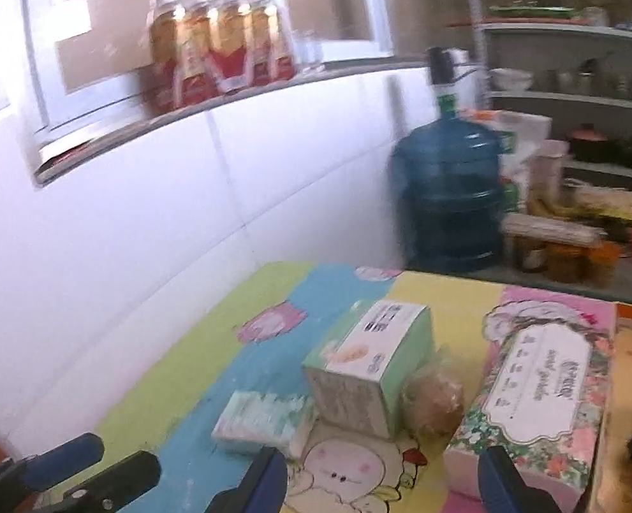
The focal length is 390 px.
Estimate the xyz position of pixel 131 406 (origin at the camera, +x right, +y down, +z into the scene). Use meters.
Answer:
(-0.221, 0.157, 0.395)

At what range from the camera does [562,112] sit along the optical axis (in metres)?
1.694

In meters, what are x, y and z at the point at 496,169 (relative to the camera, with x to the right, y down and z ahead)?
(0.447, -0.243, 0.919)

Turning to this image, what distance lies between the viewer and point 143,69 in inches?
19.70

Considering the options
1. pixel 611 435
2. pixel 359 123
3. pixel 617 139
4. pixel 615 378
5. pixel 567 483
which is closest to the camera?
pixel 567 483

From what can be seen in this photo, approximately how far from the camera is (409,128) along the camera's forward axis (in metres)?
1.074

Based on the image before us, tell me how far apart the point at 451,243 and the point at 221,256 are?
0.671 meters

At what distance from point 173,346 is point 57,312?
0.548ft

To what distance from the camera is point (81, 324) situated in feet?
1.292

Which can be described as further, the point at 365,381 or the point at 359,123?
the point at 359,123

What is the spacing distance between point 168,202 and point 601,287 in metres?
0.963

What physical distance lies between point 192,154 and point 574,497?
555 mm

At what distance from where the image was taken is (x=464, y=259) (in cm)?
101.1

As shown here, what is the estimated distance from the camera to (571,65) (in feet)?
5.207

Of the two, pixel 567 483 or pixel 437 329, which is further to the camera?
pixel 437 329

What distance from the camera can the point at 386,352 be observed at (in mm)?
258

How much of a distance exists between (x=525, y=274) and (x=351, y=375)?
85.3cm

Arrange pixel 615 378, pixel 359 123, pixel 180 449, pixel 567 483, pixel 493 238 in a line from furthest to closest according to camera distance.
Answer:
pixel 493 238
pixel 359 123
pixel 180 449
pixel 615 378
pixel 567 483

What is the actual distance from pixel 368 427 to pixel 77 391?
345mm

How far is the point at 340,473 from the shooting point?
0.251 m

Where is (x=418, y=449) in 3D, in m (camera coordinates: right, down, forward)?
(0.073, 0.139, 0.252)

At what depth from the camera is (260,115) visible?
0.615 m

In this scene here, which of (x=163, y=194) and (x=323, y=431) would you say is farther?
(x=163, y=194)
